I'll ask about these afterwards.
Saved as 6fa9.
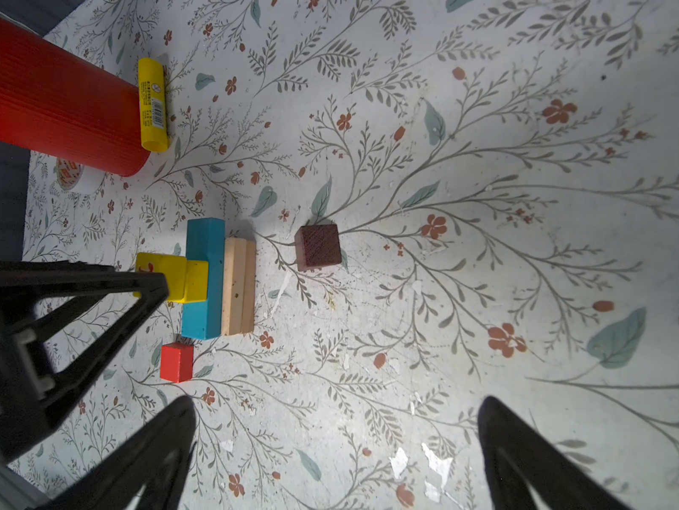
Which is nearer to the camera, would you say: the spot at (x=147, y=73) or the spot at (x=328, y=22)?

The spot at (x=328, y=22).

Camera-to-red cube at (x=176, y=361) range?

Roughly 277 mm.

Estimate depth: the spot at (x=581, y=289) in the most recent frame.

Roughly 155 mm.

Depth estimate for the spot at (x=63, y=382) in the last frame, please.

Roughly 127 mm.

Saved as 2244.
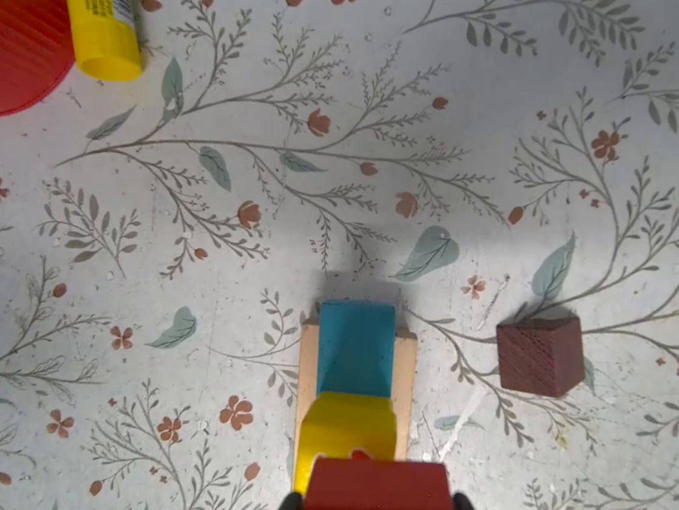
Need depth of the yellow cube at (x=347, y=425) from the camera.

Roughly 124 mm.

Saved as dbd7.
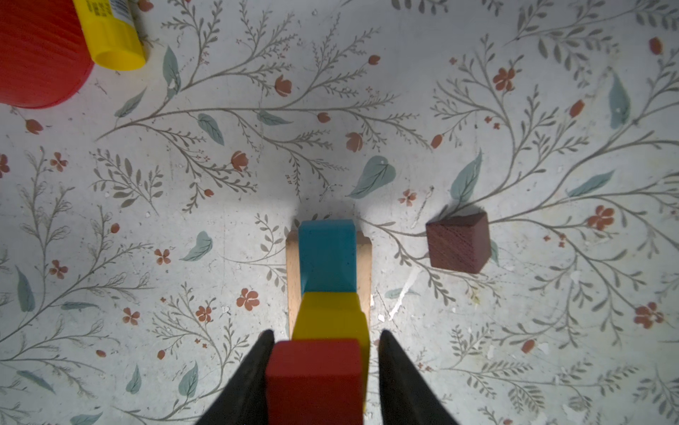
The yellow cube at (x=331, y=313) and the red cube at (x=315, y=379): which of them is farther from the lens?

The yellow cube.

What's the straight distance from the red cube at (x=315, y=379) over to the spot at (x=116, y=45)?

Roughly 186 mm.

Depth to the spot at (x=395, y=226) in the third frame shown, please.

Roughly 162 mm.

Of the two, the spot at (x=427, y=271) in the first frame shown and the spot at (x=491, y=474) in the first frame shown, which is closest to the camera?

The spot at (x=491, y=474) in the first frame shown.

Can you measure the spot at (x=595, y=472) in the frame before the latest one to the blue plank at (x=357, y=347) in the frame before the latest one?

Roughly 139 mm.

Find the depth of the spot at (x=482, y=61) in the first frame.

Roughly 183 mm.

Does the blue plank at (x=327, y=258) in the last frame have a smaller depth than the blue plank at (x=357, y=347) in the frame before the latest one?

Yes.

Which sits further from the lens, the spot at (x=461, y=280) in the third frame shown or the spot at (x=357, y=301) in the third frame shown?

The spot at (x=461, y=280) in the third frame shown.

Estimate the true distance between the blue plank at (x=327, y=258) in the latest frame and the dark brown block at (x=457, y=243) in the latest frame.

Roughly 85 mm.

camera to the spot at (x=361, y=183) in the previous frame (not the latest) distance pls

Roughly 202 mm.

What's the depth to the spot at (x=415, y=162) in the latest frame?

Roughly 155 mm.

